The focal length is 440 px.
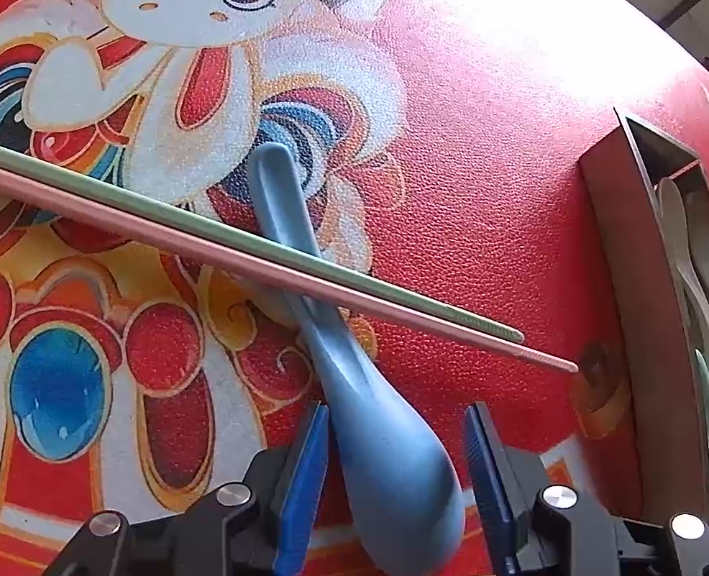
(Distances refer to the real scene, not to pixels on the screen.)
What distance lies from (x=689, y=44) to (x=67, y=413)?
176.3cm

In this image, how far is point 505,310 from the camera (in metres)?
0.167

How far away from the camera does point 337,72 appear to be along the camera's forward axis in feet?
0.591

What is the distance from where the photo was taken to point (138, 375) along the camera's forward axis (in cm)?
11.7

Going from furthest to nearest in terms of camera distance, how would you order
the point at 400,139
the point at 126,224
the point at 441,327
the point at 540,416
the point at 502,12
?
the point at 502,12, the point at 400,139, the point at 540,416, the point at 441,327, the point at 126,224

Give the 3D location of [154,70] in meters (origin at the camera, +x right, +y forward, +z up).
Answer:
(-0.082, 0.151, 0.088)

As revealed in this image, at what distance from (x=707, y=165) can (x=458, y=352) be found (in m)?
0.364

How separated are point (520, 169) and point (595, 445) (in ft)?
0.438

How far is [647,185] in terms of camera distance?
16.9 centimetres

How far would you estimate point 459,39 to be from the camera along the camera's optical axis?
0.726 ft

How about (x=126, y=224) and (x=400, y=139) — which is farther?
(x=400, y=139)

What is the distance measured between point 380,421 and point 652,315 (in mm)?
139

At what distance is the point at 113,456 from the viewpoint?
0.351 feet

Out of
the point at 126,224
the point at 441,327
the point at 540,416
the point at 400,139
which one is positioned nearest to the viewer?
the point at 126,224

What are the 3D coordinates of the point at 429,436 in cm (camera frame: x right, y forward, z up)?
(2.1, 12.0, -4.3)

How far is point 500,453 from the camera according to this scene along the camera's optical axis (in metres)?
0.089

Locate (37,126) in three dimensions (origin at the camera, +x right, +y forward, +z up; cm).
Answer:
(-12.1, 12.7, 6.0)

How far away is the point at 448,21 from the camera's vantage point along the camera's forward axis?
0.225 m

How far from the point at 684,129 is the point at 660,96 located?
0.039 metres

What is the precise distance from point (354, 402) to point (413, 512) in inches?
1.38

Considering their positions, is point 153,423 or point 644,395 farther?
point 644,395

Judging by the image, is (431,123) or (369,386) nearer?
(369,386)

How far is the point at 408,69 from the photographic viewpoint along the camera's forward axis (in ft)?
0.644
